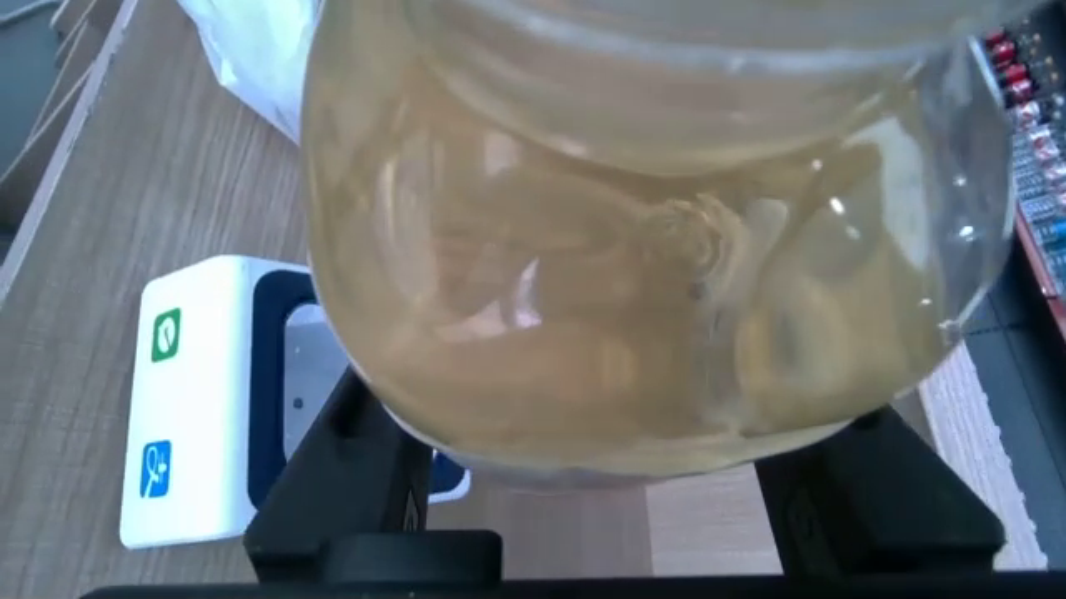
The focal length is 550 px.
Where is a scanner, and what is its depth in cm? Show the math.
Location: (209, 408)
Opposite edges: (224, 538), (251, 258)
Size in the image = sqrt((251 - 224)^2 + (538 - 258)^2) = 281 px
Real size: about 9.2 cm
Depth = focal length * real size / size in the image = 550 * 9.2 / 281 = 18.0 cm
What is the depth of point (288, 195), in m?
0.28
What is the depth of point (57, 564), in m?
0.17
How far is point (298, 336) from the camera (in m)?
0.20
